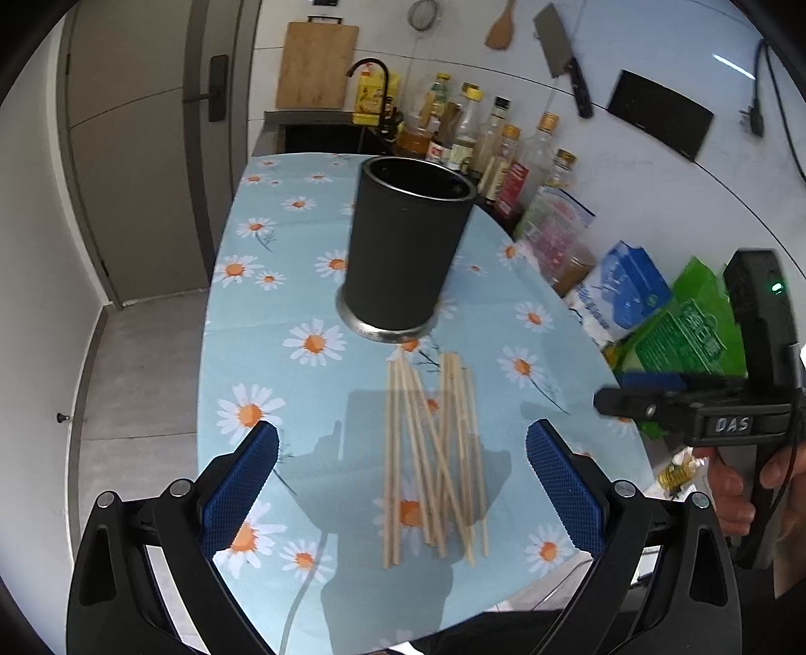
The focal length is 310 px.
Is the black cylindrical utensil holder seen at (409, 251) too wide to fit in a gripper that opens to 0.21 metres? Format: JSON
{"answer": false}
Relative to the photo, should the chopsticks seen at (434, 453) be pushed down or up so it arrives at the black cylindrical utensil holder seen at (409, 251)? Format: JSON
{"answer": "up"}
